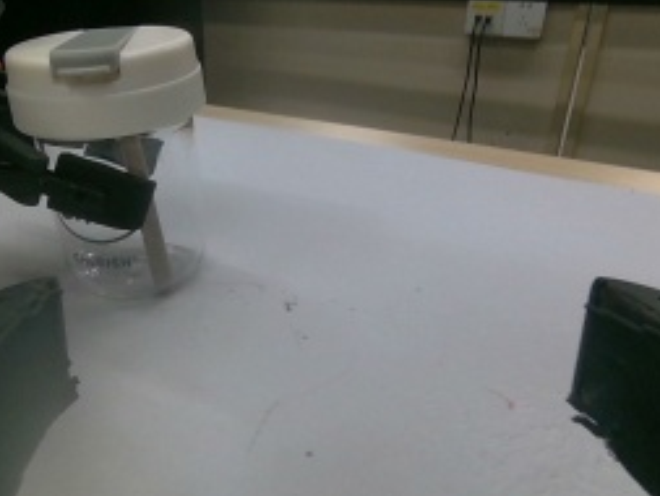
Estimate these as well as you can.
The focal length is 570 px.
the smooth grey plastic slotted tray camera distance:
not in view
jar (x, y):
(108, 79)
